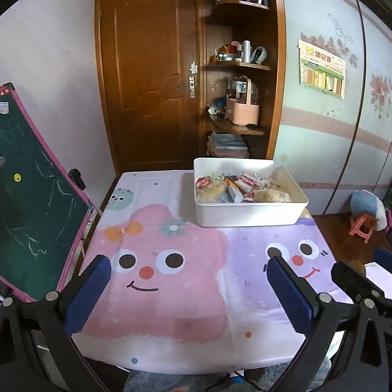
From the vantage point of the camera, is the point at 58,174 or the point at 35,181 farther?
the point at 58,174

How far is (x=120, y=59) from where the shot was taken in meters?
1.165

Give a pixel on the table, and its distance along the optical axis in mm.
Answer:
[157,332], 272 mm

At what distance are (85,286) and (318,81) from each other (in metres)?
1.326

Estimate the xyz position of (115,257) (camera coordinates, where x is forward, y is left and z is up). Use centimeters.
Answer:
(40.6, 19.5, -14.9)

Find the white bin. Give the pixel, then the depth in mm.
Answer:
(248, 213), 456 mm

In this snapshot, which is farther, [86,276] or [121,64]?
[121,64]

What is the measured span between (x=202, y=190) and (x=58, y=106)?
102.8 centimetres

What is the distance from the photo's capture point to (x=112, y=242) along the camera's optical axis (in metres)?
0.441

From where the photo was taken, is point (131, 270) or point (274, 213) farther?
point (274, 213)

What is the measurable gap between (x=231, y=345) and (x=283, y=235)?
0.321m

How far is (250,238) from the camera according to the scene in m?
0.463

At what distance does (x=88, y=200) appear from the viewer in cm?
73.6

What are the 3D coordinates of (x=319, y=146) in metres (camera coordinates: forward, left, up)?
(1.071, -0.877, 0.357)

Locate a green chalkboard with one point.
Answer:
(21, 196)

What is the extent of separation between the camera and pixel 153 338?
0.856 ft

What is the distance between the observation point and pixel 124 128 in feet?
5.130

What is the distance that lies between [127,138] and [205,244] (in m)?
1.511

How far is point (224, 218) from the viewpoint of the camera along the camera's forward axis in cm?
46.9

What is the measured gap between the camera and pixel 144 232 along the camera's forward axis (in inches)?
18.69
